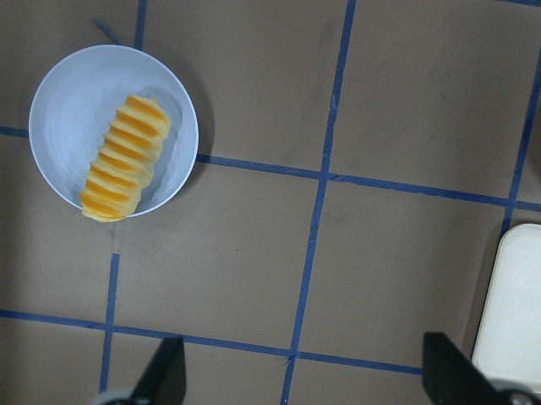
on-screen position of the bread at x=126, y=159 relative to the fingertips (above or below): above
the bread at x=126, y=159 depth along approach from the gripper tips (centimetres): 29
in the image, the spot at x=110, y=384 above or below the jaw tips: below
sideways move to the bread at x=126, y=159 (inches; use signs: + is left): 7
